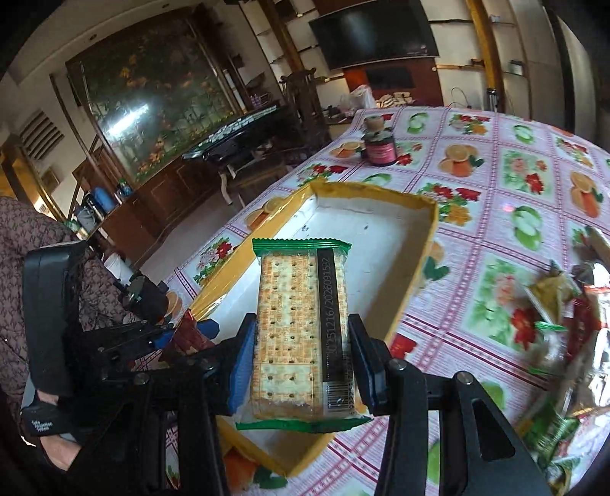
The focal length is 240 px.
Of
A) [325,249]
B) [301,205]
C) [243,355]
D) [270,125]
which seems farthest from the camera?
[270,125]

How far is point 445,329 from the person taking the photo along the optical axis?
0.167 meters

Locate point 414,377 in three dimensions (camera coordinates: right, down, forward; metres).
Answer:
(0.039, 0.041, 0.067)

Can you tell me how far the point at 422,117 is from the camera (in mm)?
412

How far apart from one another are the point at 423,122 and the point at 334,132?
82.76 inches

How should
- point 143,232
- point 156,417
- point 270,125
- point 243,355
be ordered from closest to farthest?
point 156,417, point 243,355, point 270,125, point 143,232

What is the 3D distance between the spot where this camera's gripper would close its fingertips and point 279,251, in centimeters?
4.3

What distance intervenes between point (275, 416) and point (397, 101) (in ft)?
8.329

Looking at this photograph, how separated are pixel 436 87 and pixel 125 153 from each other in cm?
340.8

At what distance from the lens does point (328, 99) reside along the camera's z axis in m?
2.407

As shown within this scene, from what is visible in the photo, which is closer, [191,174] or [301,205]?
[301,205]

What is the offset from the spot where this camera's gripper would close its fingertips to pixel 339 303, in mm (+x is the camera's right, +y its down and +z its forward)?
(17, -14, -15)

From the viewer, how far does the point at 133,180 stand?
2.151 meters

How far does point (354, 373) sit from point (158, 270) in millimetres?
2437

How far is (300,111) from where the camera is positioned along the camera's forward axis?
4.447 feet

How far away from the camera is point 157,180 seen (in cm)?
228.9

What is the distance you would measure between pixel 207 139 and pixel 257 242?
2153mm

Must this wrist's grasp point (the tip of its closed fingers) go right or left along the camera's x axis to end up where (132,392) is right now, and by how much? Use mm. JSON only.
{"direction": "left", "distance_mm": 60}

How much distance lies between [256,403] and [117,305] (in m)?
0.465

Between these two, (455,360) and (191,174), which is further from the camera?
(191,174)

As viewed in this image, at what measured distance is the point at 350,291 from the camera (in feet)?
0.761

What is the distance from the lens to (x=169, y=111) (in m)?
2.167

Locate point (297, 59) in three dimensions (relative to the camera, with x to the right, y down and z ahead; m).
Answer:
(-0.059, -2.396, 2.089)

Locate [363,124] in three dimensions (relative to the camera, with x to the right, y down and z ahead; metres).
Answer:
(0.162, -0.354, 0.537)

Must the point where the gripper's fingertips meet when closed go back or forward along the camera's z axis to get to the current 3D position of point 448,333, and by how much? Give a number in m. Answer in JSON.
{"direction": "forward", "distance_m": 0.035}

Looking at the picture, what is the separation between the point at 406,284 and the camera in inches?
8.35
